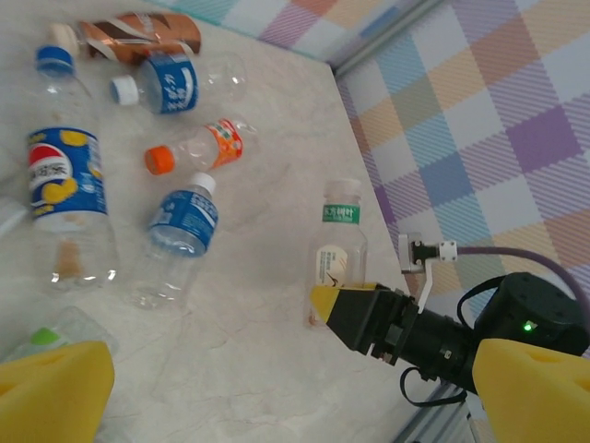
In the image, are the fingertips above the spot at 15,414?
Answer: yes
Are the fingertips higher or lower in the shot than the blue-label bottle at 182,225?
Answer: lower
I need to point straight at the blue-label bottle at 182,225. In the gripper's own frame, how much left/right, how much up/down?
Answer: left 10.4 centimetres, down 8.5 centimetres
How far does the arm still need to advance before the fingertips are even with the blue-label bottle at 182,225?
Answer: 24.8 centimetres
